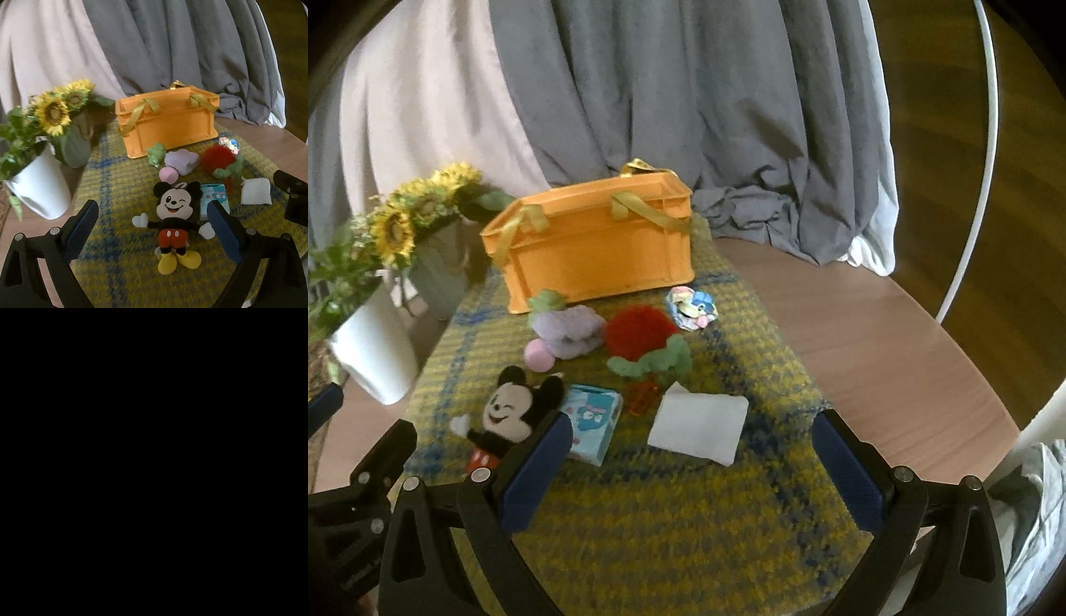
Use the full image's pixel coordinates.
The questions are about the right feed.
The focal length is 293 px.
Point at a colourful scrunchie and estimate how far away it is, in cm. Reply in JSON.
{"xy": [692, 308], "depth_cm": 33.7}
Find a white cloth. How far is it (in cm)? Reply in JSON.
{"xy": [699, 424], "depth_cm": 24.2}
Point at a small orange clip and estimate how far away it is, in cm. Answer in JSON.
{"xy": [642, 399], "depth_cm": 27.5}
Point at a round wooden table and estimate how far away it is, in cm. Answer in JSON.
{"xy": [876, 332], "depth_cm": 35.5}
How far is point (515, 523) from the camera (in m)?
0.055
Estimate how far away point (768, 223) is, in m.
0.558
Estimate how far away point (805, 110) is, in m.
0.367
